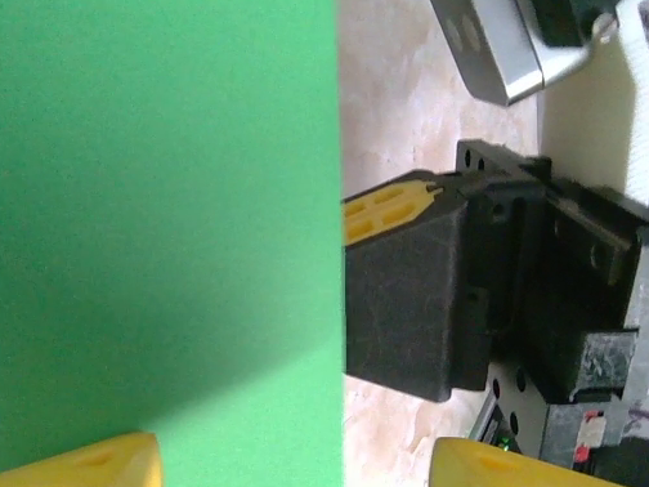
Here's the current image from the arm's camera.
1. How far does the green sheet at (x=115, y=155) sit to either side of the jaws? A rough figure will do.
That's 3 centimeters left.
